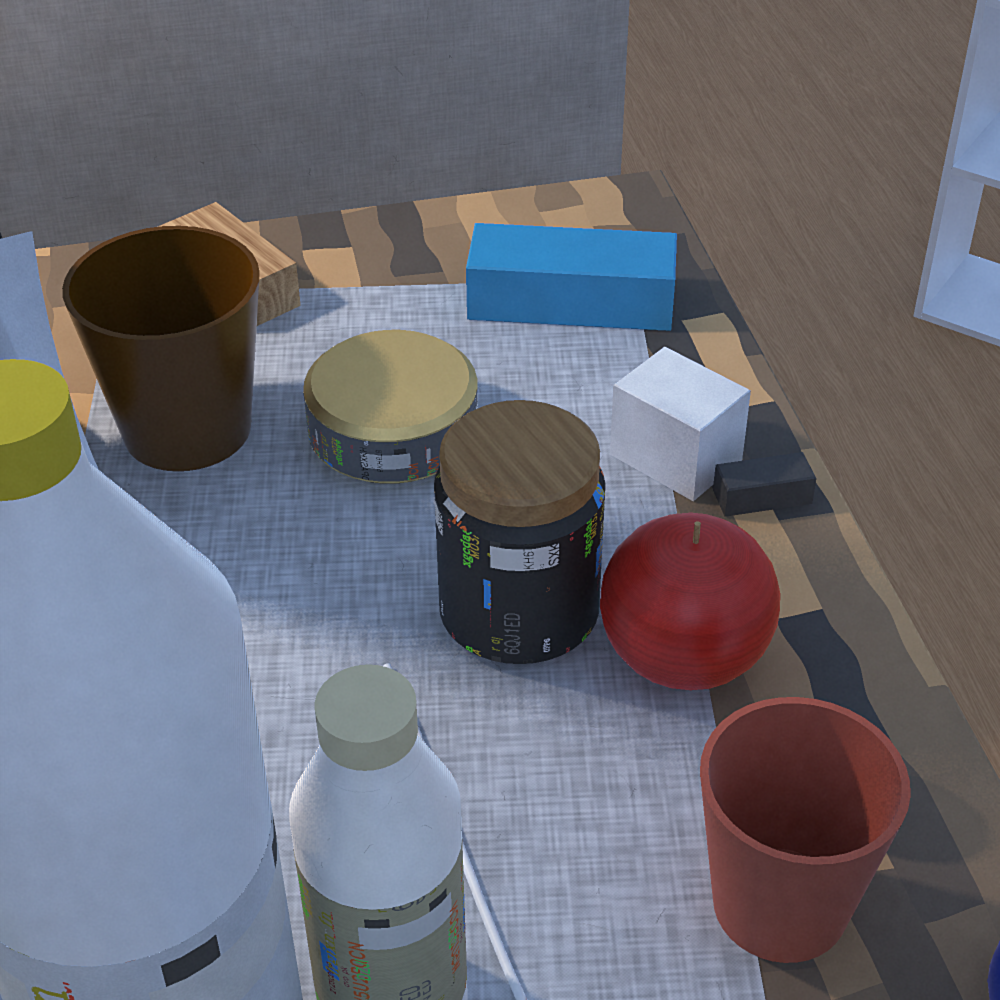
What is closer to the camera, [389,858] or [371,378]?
[389,858]

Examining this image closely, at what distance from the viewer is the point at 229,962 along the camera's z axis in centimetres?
46.5

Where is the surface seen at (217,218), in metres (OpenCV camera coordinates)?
(-0.157, -0.156, 0.926)

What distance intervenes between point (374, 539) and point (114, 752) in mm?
394

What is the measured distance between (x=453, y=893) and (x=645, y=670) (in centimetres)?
17.6

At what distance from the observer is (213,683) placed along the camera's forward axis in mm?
405

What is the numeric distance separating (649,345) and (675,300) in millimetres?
44

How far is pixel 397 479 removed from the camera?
800 millimetres

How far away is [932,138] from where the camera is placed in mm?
2807

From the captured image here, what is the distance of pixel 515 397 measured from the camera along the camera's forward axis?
2.804 feet

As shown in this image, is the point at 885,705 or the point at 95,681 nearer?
the point at 95,681

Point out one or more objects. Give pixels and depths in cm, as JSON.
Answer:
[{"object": "block", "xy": [571, 276], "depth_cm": 87.6}, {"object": "cup", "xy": [174, 375], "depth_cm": 76.2}]

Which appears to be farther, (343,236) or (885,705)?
(343,236)

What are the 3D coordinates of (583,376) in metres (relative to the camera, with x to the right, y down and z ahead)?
(0.043, -0.064, 0.867)

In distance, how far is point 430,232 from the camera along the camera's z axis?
0.966m

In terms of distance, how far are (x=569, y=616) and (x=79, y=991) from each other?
304 millimetres

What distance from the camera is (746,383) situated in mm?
862

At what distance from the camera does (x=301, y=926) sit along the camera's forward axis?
2.053ft
